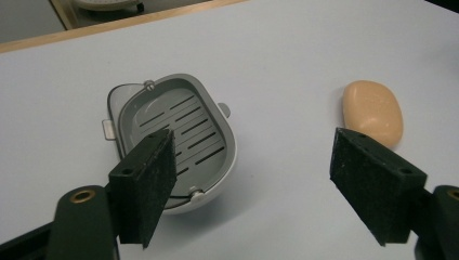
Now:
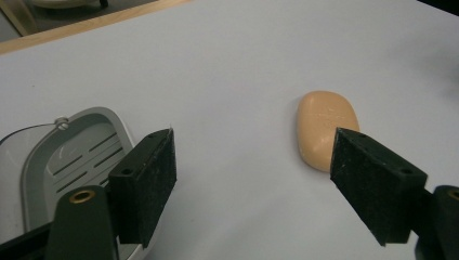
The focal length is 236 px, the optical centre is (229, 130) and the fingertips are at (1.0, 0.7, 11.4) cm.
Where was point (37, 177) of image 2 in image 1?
[127, 126]
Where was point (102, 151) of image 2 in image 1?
[181, 109]
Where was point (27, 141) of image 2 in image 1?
[128, 95]
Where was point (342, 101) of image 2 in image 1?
[385, 90]
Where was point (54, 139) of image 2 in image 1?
[142, 97]
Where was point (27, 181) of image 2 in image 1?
[123, 127]
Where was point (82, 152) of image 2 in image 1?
[164, 109]
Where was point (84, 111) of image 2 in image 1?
[168, 76]
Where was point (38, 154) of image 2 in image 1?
[129, 108]
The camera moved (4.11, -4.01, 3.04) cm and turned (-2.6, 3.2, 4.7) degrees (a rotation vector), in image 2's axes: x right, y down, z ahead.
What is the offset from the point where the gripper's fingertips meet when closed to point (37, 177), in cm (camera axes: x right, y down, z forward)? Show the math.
Same point in image 1: (127, 126)
Lens distortion: small
With the camera's turn undone = (127, 126) rotated by (2.6, -3.2, -4.7) degrees = (110, 124)
Shift in x = 110 − 37 = 73 px
Pixels from centre = 110 − 229 = -119 px
Depth = (focal length × move right − pixels from centre × move ahead) ÷ shift = (236 × 4.11 − (-119) × 3.04) ÷ 73 = (969.96 − (-361.76)) ÷ 73 = 1331.72 ÷ 73 = 18.2 cm
Right of the camera ≈ -15.0 cm
Down from the camera ≈ 3.7 cm
Offset = (right, down, depth) − fingertips = (-15.0, 3.7, 18.2) − (1.0, 0.7, 11.4) = (-16.0, 3.0, 6.8) cm
Between the fingers? no
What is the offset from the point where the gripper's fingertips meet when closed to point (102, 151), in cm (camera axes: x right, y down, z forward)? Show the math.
Same point in image 1: (181, 109)
Lens distortion: small
With the camera's turn undone = (181, 109) rotated by (2.6, -3.2, -4.7) degrees = (165, 102)
Shift in x = 165 − 102 = 63 px
Pixels from centre = 165 − 229 = -64 px
Depth = (focal length × move right − pixels from centre × move ahead) ÷ shift = (236 × 4.11 − (-64) × 3.04) ÷ 63 = (969.96 − (-194.56)) ÷ 63 = 1164.52 ÷ 63 = 18.5 cm
Right of the camera = (x − centre x) × depth ÷ focal length = (102 − 229) × 18.5 ÷ 236 = -10.0 cm
Down from the camera = (y − centre y) × depth ÷ focal length = (151 − 130) × 18.5 ÷ 236 = 1.6 cm
Offset = (right, down, depth) − fingertips = (-10.0, 1.6, 18.5) − (1.0, 0.7, 11.4) = (-11.0, 0.9, 7.1) cm
Between the fingers? no
